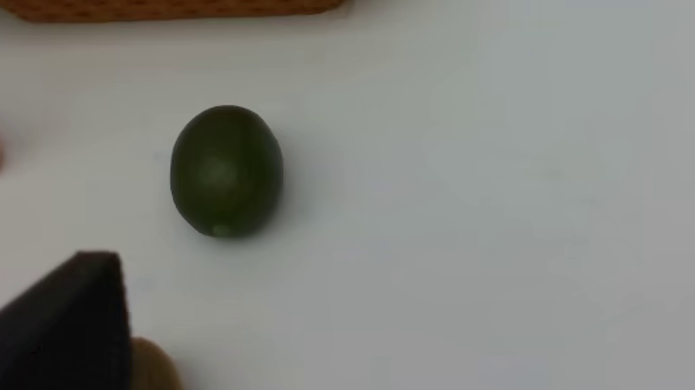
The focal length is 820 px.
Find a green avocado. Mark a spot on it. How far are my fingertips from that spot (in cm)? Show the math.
Where the fingertips would meet: at (420, 288), depth ≈ 12.0 cm
Green avocado: at (228, 169), depth ≈ 40.9 cm
Ahead = object depth - fingertip depth = 40.9 - 12.0 = 28.9 cm
Right of the fingertips ≈ -8.4 cm
Down from the fingertips ≈ 1.5 cm
Straight-line distance = √(ahead² + right² + down²) = √(28.9² + (-8.4)² + 1.5²) = 30.1 cm
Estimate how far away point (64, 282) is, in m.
0.105
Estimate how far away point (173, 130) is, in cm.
49.4
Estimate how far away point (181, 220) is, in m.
0.448
